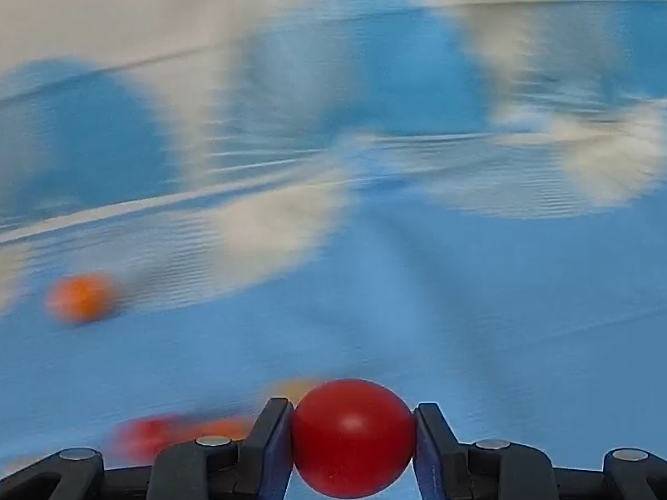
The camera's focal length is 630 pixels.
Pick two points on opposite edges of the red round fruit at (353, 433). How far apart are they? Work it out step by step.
True size ≈ 2.5 cm
Endpoints: (352, 379), (355, 498)
Size in the image = √((355 − 352)² + (498 − 379)²) = 119 px
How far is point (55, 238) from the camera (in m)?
0.535
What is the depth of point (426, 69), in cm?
53.3
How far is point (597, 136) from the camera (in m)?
0.502
